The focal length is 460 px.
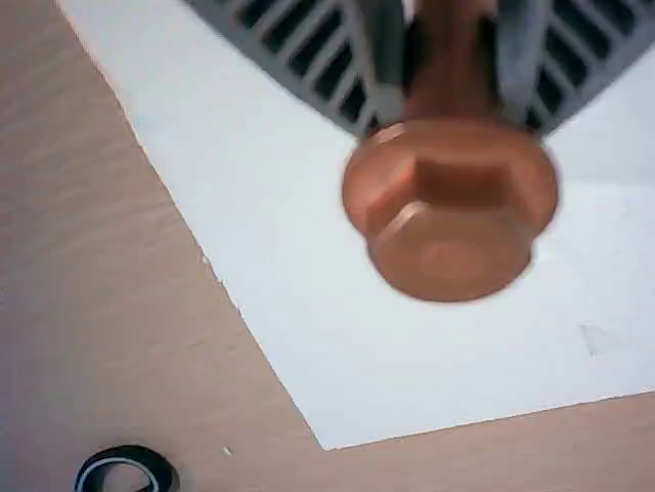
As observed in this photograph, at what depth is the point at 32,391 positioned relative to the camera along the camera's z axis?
0.220 m

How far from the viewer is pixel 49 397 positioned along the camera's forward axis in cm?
22.1

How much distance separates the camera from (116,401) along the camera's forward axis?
22.5cm

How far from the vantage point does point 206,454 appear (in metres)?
0.232

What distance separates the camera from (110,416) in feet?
0.738

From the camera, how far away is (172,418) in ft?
0.747

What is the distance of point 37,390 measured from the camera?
0.220 meters

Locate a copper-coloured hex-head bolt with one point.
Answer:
[449,205]
